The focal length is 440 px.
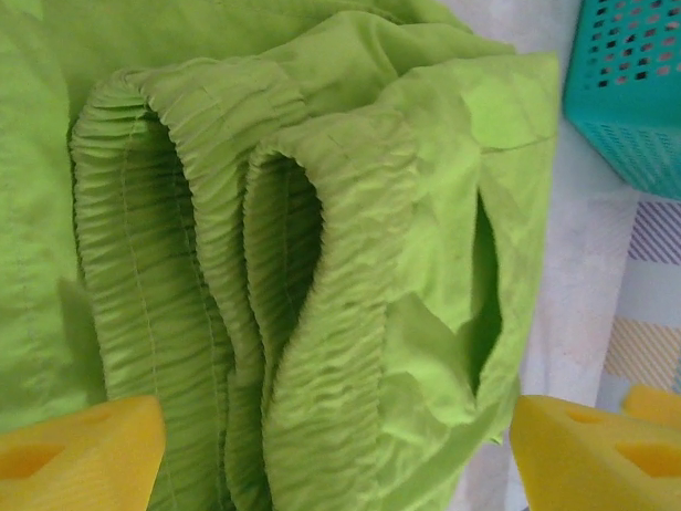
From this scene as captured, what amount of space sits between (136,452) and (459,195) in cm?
14.8

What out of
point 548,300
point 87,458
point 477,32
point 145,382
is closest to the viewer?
point 87,458

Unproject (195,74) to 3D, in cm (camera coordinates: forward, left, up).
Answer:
(10.4, 3.5, 4.4)

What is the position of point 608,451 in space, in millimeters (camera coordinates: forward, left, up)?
(67, -41, -30)

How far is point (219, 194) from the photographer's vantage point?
10.9 cm

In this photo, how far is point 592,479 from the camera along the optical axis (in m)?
0.07

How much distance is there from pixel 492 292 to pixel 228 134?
0.522ft

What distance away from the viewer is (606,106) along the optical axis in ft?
1.12

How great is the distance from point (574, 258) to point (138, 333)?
1.465 ft

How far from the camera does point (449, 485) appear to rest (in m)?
0.24

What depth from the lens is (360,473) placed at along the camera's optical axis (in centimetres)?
14.7

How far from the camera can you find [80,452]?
0.07m

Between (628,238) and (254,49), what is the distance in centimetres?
61.2

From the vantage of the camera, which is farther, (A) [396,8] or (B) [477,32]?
(B) [477,32]

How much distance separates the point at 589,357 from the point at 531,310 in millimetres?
393

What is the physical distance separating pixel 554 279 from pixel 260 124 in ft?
1.28

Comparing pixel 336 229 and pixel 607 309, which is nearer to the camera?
pixel 336 229

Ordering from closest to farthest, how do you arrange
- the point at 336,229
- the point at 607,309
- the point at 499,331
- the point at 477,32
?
the point at 336,229 < the point at 499,331 < the point at 477,32 < the point at 607,309

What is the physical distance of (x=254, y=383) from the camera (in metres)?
0.14

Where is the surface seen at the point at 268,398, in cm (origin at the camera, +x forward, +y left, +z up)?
(13.0, 2.2, -4.3)

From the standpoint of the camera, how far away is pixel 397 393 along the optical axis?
172mm

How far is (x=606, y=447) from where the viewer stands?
0.07 metres

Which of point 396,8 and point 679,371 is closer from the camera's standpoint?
point 396,8
